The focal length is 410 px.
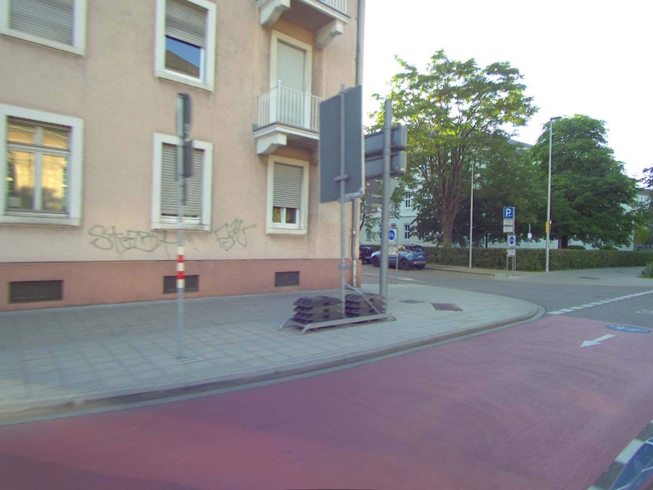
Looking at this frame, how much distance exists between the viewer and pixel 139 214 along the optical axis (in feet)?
30.2

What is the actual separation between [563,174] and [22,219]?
1535 inches

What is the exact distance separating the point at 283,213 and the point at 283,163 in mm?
1393

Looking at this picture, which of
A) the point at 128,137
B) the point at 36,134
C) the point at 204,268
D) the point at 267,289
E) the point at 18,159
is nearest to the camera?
the point at 36,134

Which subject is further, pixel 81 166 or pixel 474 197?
pixel 474 197

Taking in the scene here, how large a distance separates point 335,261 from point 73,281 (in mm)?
7018

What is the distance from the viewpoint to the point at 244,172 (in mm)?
10832

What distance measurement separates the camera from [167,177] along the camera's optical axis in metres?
9.68

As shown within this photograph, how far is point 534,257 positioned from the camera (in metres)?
22.9

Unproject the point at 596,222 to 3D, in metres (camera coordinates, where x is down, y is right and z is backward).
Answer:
(-1.79, 22.28, -33.09)

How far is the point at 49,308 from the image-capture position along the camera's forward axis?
312 inches

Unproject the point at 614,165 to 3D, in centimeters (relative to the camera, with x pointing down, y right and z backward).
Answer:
(-656, 2474, -3436)

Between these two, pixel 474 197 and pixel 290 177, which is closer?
pixel 290 177

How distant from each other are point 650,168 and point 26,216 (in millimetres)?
35031

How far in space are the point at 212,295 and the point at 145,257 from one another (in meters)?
1.82

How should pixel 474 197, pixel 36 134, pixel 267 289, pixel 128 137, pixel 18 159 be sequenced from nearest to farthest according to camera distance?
1. pixel 36 134
2. pixel 128 137
3. pixel 267 289
4. pixel 18 159
5. pixel 474 197

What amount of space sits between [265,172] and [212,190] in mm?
1639

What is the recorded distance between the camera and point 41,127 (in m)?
8.14

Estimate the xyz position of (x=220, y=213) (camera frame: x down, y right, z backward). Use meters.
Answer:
(-0.78, -2.73, -10.42)

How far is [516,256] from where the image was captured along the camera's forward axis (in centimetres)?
2380

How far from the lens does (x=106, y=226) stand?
8772 mm

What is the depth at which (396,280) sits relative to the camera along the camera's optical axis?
1776 cm
